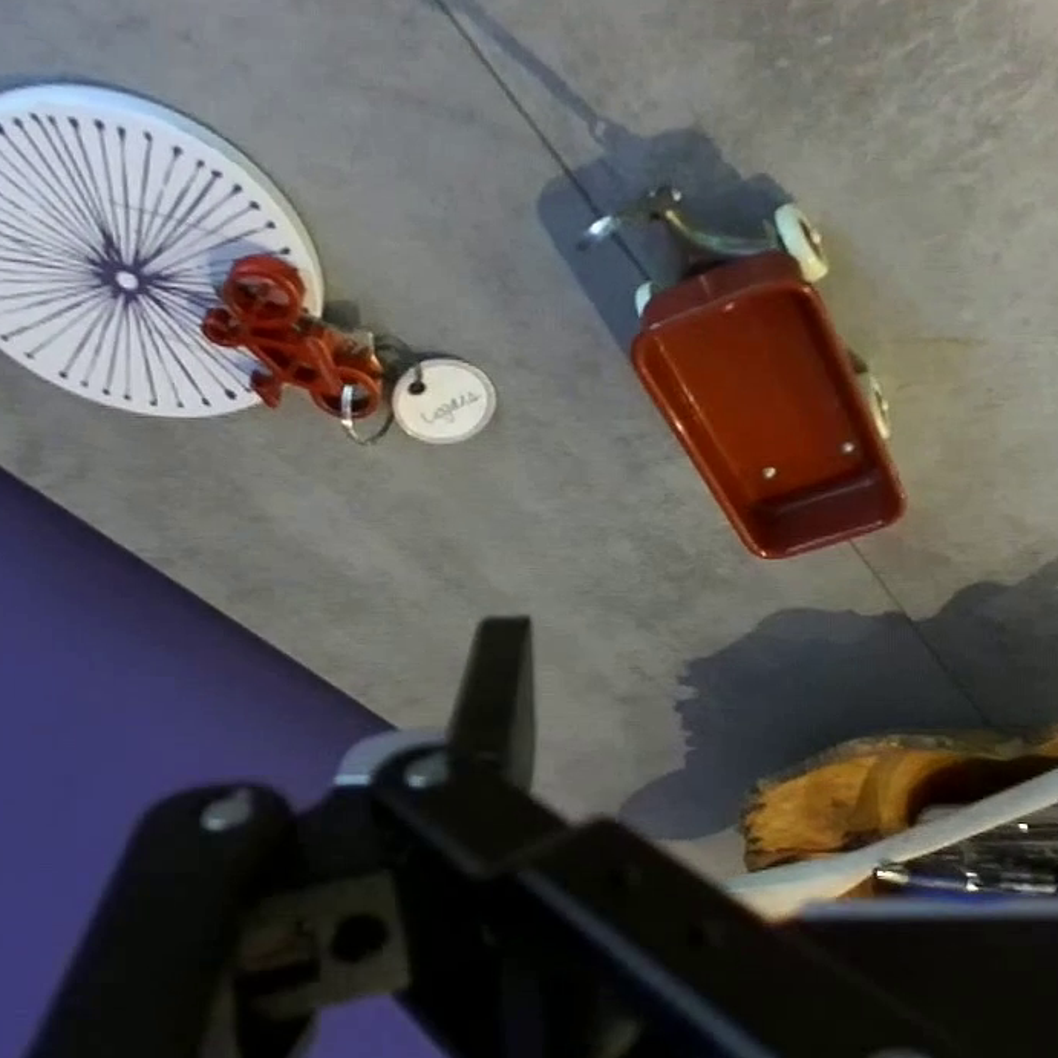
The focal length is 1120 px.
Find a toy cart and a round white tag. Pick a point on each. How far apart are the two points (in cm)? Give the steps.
Toy cart: pixel (761, 389), depth ≈ 31.6 cm
Round white tag: pixel (441, 397), depth ≈ 34.6 cm
Gap across the image ≈ 9.5 cm
Depth gap = 34.6 − 31.6 = 3.0 cm
Straight-line distance = √(gap across the image² + depth gap²) = √(9.5² + 3.0²) = 10.0 cm
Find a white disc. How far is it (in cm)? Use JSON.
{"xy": [95, 205], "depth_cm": 29.2}
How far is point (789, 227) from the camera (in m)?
0.287
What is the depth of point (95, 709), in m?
0.385
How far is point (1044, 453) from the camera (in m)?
0.365
